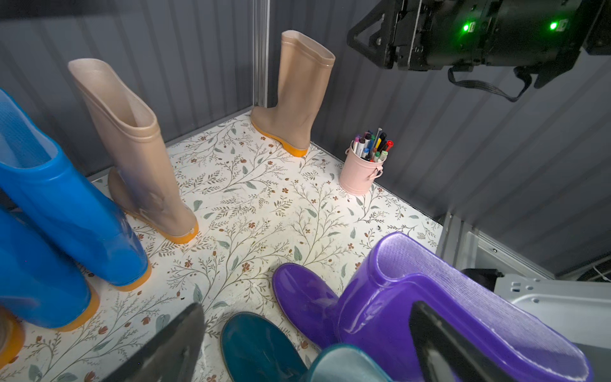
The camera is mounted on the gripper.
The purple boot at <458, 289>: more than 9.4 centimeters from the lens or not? Yes
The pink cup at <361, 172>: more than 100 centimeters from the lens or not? No
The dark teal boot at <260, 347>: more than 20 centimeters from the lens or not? Yes
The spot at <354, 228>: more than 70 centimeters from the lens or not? No
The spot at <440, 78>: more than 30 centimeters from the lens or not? Yes
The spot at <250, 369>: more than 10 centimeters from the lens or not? Yes
